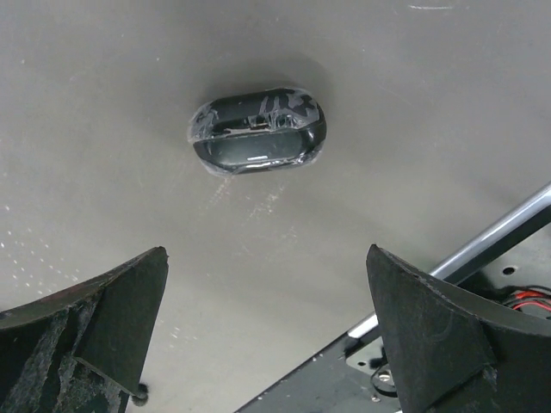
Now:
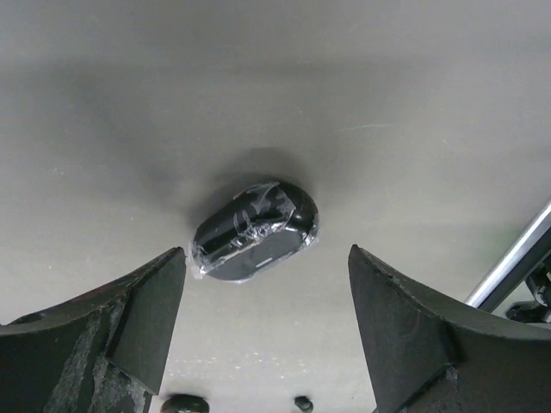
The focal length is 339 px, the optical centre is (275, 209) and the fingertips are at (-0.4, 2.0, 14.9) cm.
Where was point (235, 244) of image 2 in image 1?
[250, 122]
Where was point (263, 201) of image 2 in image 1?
[297, 99]
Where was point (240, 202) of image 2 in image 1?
[274, 92]
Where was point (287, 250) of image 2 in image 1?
[283, 157]
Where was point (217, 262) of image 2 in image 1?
[219, 133]
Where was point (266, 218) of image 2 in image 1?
[293, 111]
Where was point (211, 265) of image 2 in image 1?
[212, 133]
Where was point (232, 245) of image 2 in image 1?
[247, 122]
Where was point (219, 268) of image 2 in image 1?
[215, 141]
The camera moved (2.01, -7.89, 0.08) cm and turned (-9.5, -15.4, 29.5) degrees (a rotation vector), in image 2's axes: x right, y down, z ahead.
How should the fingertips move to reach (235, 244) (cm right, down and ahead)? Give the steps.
Same point in image 1: (250, 122)
Lens distortion: small
With the camera's turn undone = (250, 122) rotated by (9.5, 15.4, -29.5) degrees = (282, 63)
Shift in y = 63 − 244 = -181 px
Pixels from centre = 63 − 209 = -146 px
Depth = (focal length × move down − pixels from centre × move ahead) / shift = (339 × (-7.89) − (-146) × 0.08) / (-181) = (-2674.71 − (-11.68)) / (-181) = -2663.03 / (-181) = 14.7 cm
Right of the camera = (x − centre x) × depth / focal length = (235 − 275) × 14.7 / 339 = -1.7 cm
Down from the camera = (y − centre y) × depth / focal length = (244 − 209) × 14.7 / 339 = 1.5 cm
From the fingertips = (right, down, depth) − fingertips = (-1.7, 1.5, 14.7) − (-0.4, 2.0, 14.9) = (-1.3, -0.5, -0.2) cm
Between the fingers? yes
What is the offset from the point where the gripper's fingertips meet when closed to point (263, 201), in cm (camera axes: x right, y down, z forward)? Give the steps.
Same point in image 1: (297, 99)
Lens distortion: small
With the camera's turn undone = (297, 99) rotated by (9.5, 15.4, -29.5) degrees = (313, 10)
Shift in y = 10 − 201 = -191 px
Pixels from centre = 10 − 209 = -199 px
Depth = (focal length × move down − pixels from centre × move ahead) / shift = (339 × (-7.89) − (-199) × 0.08) / (-191) = (-2674.71 − (-15.92)) / (-191) = -2658.79 / (-191) = 13.9 cm
Right of the camera = (x − centre x) × depth / focal length = (263 − 275) × 13.9 / 339 = -0.5 cm
Down from the camera = (y − centre y) × depth / focal length = (201 − 209) × 13.9 / 339 = -0.3 cm
From the fingertips = (right, down, depth) − fingertips = (-0.5, -0.3, 13.9) − (-0.4, 2.0, 14.9) = (-0.1, -2.3, -1.0) cm
Between the fingers? no
